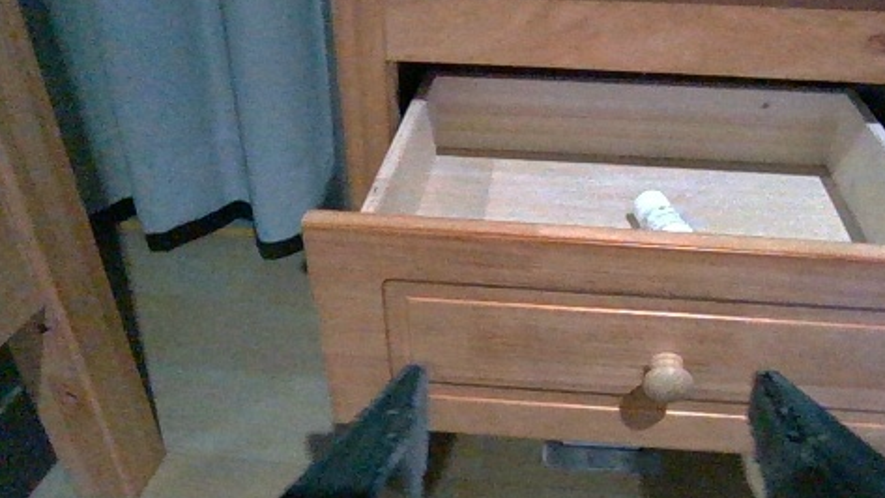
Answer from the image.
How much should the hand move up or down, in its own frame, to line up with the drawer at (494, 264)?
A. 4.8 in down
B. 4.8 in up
A. 4.8 in down
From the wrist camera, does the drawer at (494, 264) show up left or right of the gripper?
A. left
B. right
A. left
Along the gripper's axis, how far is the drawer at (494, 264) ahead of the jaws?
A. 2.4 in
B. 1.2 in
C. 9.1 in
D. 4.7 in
C. 9.1 in
